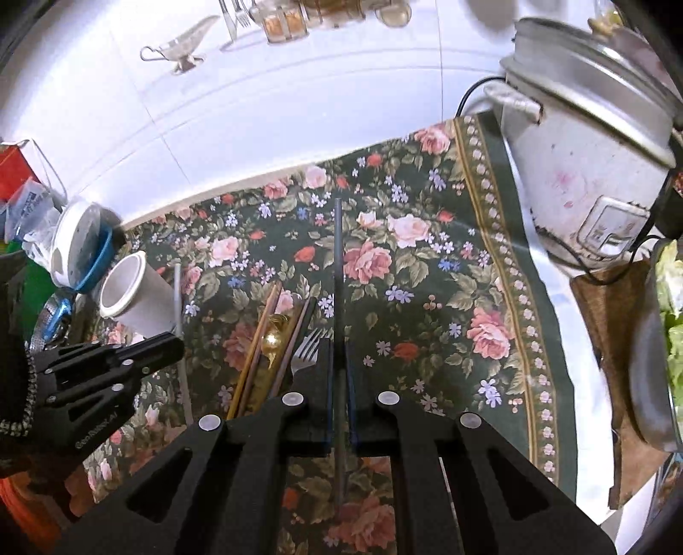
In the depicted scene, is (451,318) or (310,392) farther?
(451,318)

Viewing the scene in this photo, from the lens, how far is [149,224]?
1.487ft

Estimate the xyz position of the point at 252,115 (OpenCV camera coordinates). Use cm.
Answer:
(-12.1, -24.7, 32.0)

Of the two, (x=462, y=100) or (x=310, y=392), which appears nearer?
(x=310, y=392)

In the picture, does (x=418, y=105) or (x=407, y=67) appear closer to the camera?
(x=407, y=67)

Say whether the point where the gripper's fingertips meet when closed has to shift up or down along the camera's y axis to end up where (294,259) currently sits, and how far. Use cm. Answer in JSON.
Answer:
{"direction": "up", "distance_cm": 6.5}

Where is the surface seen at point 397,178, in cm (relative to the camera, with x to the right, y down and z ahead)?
(8.8, -14.3, 33.6)

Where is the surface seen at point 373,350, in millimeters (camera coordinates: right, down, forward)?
(37, 64, 238)

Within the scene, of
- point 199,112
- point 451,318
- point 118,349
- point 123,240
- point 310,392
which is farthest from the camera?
point 123,240

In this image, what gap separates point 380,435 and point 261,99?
0.402 meters

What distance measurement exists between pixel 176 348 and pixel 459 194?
1.103 ft

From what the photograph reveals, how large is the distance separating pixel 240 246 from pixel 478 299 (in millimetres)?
317

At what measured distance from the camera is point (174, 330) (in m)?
0.306

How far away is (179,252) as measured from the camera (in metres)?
0.395

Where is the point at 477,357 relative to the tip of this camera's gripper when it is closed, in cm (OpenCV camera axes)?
(13.8, 3.7, 9.1)

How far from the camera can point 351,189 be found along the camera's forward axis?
0.375m

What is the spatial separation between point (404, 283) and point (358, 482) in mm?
206

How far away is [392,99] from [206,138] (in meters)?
0.292

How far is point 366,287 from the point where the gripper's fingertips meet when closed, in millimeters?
161

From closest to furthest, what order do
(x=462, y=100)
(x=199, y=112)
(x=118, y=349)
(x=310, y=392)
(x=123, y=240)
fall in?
(x=310, y=392), (x=118, y=349), (x=462, y=100), (x=199, y=112), (x=123, y=240)

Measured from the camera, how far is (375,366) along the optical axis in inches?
9.02

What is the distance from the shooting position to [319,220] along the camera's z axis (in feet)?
1.186

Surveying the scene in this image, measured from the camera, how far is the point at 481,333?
0.233 metres

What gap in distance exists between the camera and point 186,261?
374 millimetres

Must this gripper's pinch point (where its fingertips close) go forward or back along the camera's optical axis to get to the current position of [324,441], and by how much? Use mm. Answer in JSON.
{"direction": "back", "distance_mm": 62}

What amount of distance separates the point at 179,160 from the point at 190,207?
0.317ft

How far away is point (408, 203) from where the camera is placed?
0.341 metres
